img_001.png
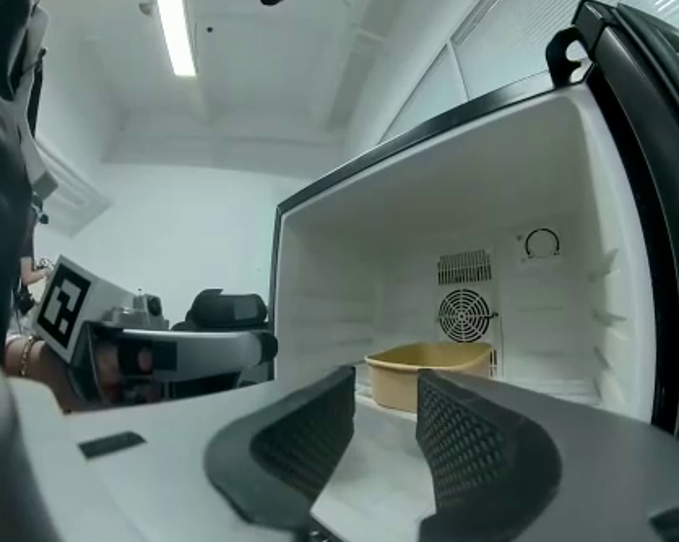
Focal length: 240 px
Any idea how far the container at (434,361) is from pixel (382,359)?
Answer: Straight line: 10cm.
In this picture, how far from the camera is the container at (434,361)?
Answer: It's 32cm away.
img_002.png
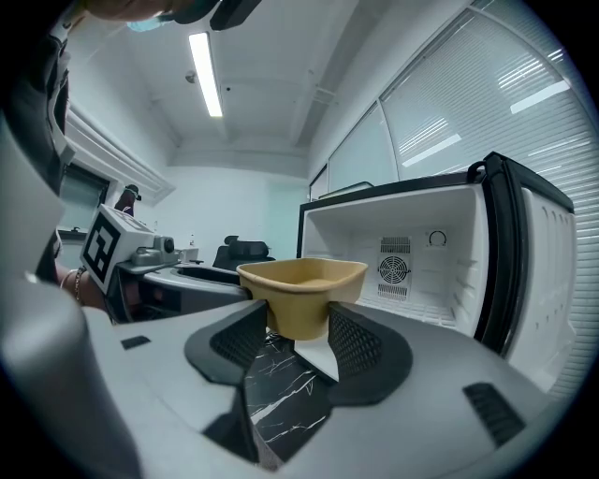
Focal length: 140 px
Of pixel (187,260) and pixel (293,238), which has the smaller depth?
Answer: Pixel (187,260) is nearer the lens.
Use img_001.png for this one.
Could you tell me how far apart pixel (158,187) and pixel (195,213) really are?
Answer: approx 59cm
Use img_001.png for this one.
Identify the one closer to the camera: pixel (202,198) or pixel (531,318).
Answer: Pixel (531,318) is closer to the camera.
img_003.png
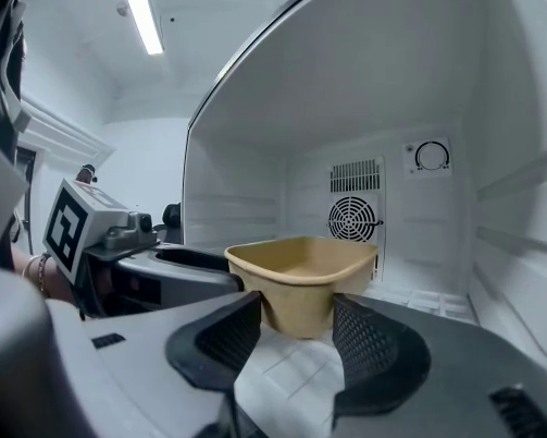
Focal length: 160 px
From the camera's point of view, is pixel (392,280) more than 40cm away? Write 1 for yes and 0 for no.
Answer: 0
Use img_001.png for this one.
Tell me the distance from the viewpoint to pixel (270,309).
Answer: About 36cm.
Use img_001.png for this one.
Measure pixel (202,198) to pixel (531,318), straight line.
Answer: Looks like 300cm.
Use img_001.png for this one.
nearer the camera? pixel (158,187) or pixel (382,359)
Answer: Pixel (382,359) is nearer the lens.
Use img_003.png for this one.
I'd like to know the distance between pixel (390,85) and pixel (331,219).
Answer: roughly 21cm
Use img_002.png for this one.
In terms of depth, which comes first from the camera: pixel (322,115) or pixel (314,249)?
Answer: Pixel (314,249) is closest.
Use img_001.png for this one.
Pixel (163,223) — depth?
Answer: Depth: 239cm.
